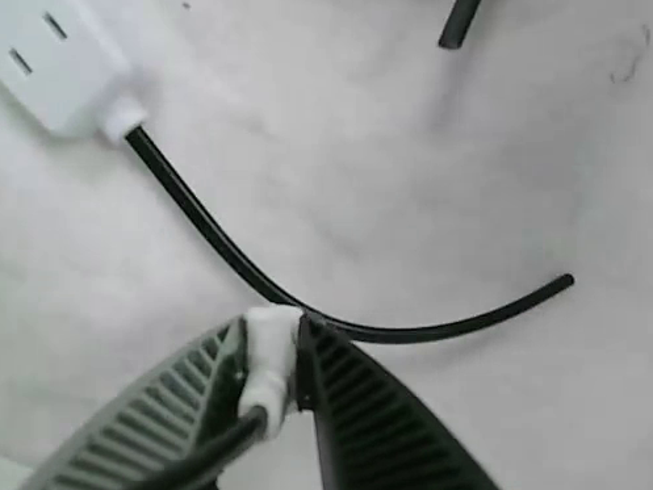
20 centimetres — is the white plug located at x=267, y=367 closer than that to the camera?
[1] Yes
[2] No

1

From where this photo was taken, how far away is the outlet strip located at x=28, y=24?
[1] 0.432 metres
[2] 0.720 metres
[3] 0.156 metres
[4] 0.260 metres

3

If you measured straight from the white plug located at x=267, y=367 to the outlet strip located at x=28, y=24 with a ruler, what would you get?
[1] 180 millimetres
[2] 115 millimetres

2

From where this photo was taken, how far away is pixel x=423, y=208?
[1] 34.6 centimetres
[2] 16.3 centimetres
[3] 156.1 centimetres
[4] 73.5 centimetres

2

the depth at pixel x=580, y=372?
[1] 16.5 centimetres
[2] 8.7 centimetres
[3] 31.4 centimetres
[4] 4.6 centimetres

1

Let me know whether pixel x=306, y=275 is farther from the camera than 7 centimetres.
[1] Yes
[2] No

1

